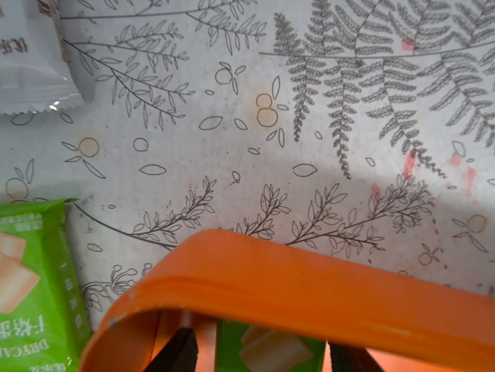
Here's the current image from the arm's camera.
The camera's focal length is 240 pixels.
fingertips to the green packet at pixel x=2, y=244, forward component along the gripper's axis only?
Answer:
13 millimeters more.
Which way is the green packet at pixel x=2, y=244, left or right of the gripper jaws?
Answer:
From what I can see, left.
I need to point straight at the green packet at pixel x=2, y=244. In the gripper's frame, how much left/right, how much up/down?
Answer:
You'd move 99 millimeters to the left and 33 millimeters up.
